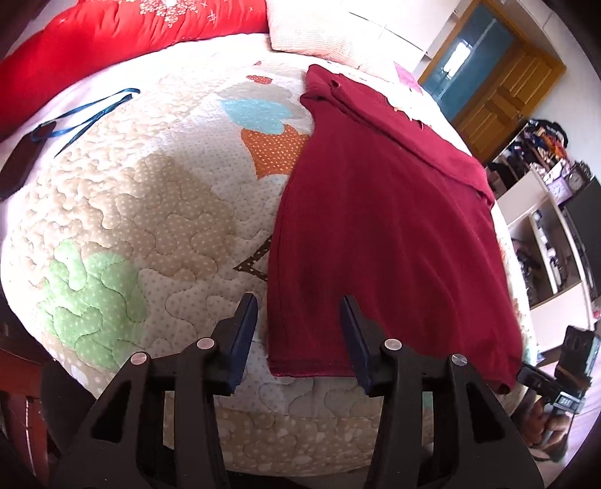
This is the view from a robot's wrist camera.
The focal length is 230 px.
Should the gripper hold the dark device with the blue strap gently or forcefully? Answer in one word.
Gently
Tell me whether the surface at [360, 157] is closer to the camera than the surface at [230, 133]. True or false?
False
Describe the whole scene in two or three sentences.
A bed with a pale patchwork quilt fills most of the view, with a dark red garment spread out on it, a red pillow-like item and a pale pillow at the far end, and a dark device with a blue strap on the left. On the right are a wooden door, a white shelf unit crowded with small items, and a hand holding a black device. Two black gripper jaws are in the foreground.
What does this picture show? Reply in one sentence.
A dark red garment is laid out on a quilted bed, with two black gripper jaws reaching in from the bottom of the view.
How do the quilted bed at [132, 226] and the dark red garment at [383, 226] compare, which is closer to the camera?
That's the quilted bed.
